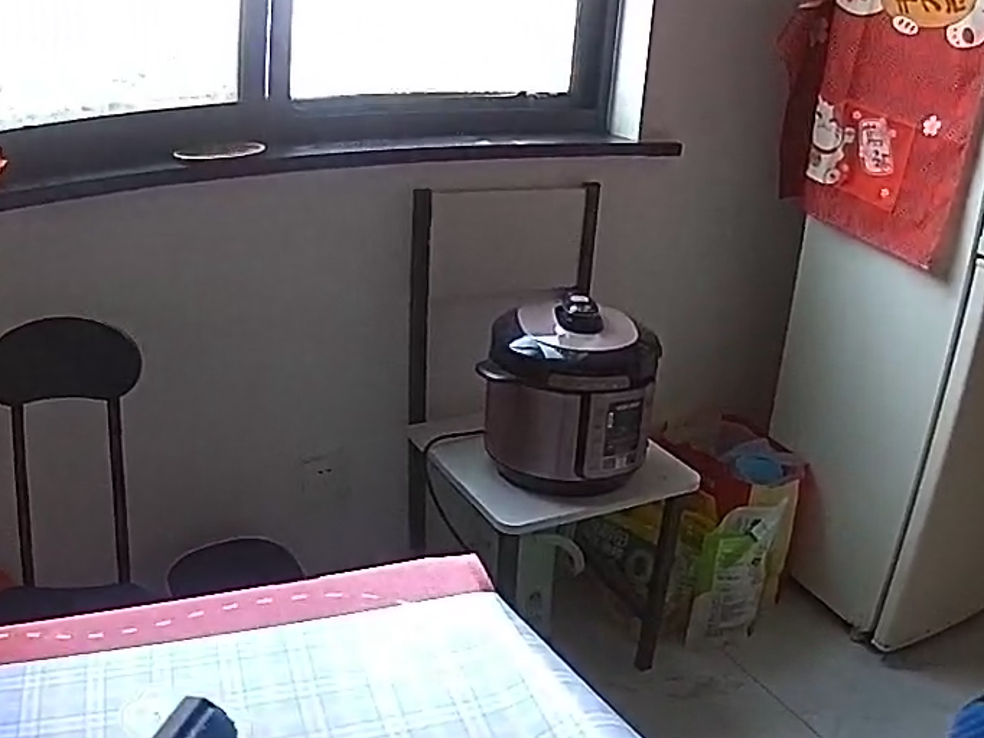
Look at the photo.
<question>Would the pressure cooker at (569, 371) turn out too wide for fingers spreading to 10 cm? Write 1 for yes and 0 for no.</question>
<answer>1</answer>
<question>For a robot that picked up the fridge at (922, 397), which way would it carry it to reach the pressure cooker at (569, 371), left or right in the frame?</question>
<answer>left</answer>
